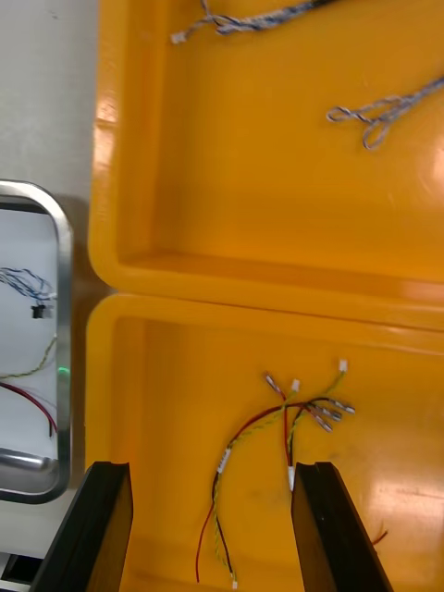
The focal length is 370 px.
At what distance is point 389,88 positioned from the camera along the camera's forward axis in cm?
23.9

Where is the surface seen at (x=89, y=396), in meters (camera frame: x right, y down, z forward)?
(-0.080, 0.064, 0.233)

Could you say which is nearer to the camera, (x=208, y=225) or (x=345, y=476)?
(x=208, y=225)

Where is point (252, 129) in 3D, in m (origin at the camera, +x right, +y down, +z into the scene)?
(0.027, -0.115, 0.253)

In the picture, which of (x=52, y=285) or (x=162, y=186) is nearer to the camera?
(x=162, y=186)

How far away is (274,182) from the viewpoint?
0.850 feet

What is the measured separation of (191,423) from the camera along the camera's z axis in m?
0.302

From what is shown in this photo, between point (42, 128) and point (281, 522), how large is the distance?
37.2cm

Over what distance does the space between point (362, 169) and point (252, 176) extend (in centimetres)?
7.5

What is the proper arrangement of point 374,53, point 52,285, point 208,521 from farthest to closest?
point 208,521 > point 52,285 > point 374,53

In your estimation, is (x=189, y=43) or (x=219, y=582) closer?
(x=189, y=43)

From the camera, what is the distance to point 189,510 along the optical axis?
12.58 inches

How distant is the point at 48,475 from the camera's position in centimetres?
30.7

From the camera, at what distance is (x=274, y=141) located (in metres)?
0.253

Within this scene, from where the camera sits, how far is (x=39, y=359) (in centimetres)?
30.3

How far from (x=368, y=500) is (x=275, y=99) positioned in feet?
1.057

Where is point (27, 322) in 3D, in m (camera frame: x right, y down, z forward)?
(-0.152, 0.022, 0.297)

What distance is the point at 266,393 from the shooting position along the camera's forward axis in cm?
29.0

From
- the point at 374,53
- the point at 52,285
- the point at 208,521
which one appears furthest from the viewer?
the point at 208,521

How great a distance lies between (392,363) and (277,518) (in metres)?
0.166

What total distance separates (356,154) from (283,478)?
0.260m

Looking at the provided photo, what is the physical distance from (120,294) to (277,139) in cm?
15.1

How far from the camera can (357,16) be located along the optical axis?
0.233m
